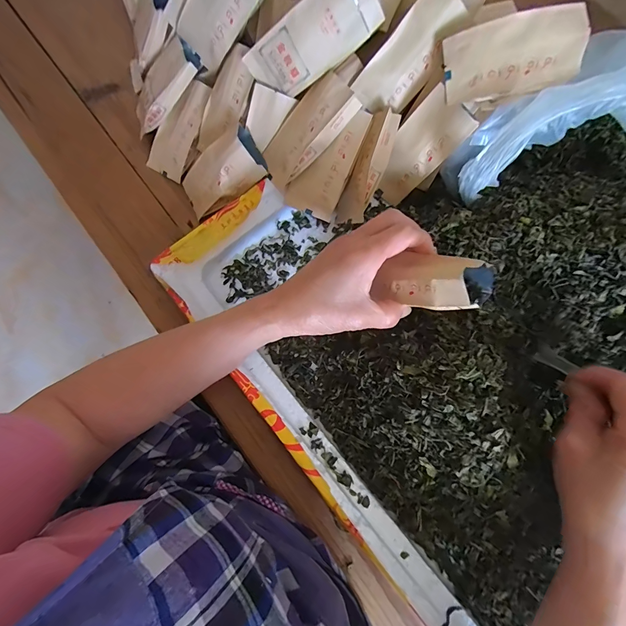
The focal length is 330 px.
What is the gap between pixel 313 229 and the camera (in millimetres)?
363

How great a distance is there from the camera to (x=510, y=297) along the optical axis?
0.950 ft

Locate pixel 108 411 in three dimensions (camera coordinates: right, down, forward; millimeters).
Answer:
(-165, 79, 263)

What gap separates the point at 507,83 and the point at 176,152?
339 millimetres

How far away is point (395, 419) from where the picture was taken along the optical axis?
27.0 centimetres

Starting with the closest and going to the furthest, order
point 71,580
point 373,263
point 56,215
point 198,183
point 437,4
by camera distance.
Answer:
point 71,580, point 373,263, point 437,4, point 198,183, point 56,215

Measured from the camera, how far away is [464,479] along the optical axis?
0.811 feet

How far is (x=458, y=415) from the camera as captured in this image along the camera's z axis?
247 mm

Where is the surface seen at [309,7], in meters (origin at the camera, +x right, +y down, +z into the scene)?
(-0.003, -0.256, 0.274)

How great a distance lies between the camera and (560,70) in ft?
0.891

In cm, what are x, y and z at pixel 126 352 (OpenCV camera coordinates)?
(-15.7, 3.3, 27.5)

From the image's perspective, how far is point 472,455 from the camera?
9.47 inches

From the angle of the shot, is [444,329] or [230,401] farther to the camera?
[230,401]

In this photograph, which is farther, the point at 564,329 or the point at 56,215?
the point at 56,215

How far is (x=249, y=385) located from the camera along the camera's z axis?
298 mm

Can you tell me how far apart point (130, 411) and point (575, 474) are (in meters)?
0.335

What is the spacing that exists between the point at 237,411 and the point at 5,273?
997 millimetres

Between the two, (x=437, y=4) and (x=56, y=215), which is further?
(x=56, y=215)

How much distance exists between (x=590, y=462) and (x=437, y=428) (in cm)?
9.7

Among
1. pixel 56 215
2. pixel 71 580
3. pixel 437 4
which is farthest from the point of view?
pixel 56 215

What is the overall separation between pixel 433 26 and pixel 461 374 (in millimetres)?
299

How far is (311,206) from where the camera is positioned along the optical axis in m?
0.340

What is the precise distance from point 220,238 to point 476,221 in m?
0.241
